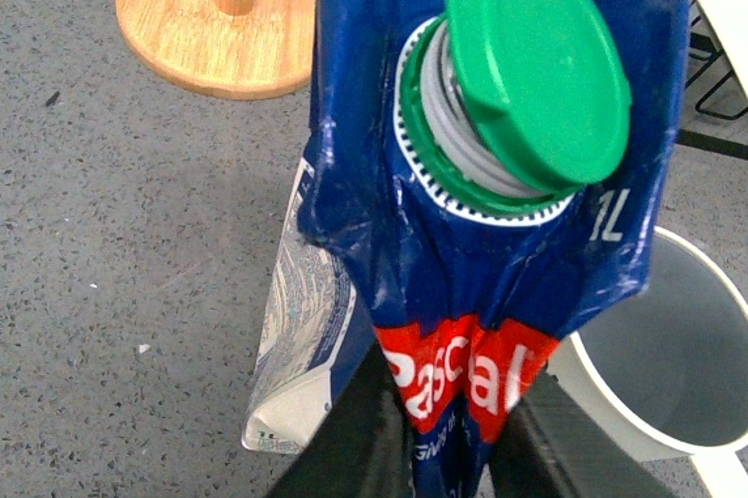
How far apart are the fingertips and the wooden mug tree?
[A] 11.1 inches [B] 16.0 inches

A

